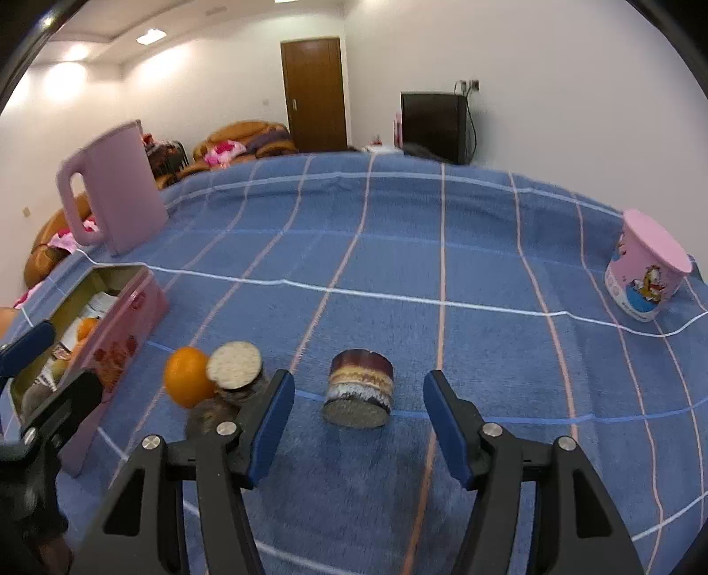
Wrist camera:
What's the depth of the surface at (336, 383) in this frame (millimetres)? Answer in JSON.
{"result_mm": 123}
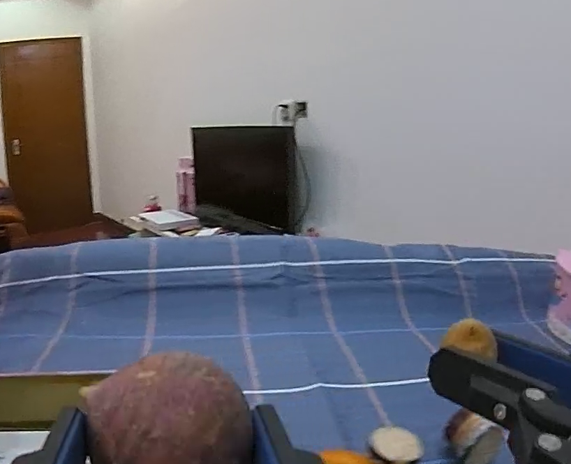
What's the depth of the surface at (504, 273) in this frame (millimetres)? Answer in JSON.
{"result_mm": 495}
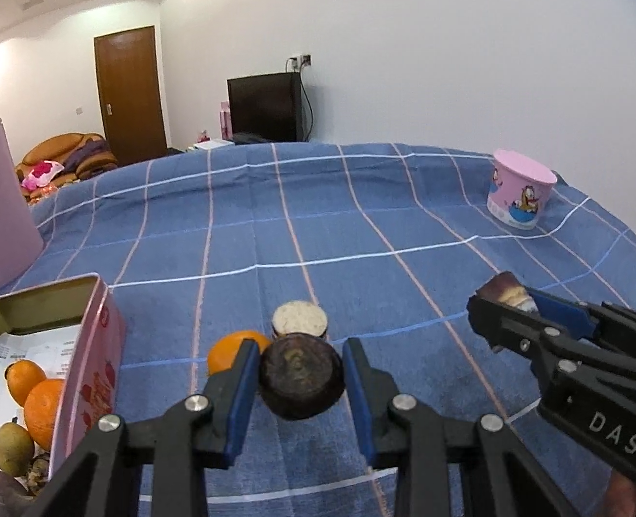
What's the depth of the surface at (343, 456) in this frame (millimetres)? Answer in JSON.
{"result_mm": 125}
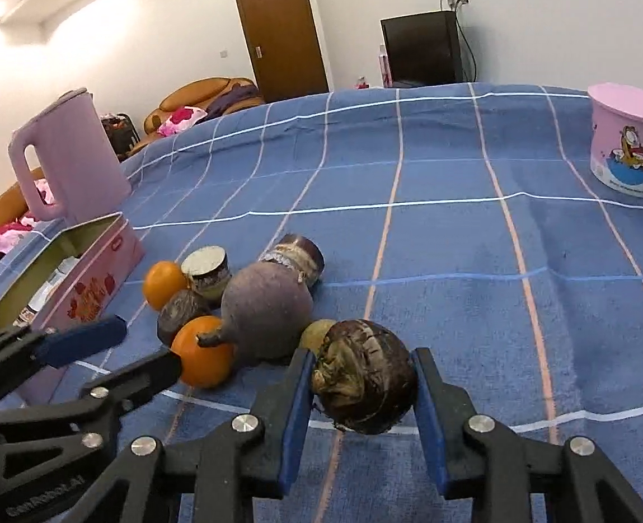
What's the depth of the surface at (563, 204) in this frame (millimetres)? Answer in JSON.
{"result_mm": 217}
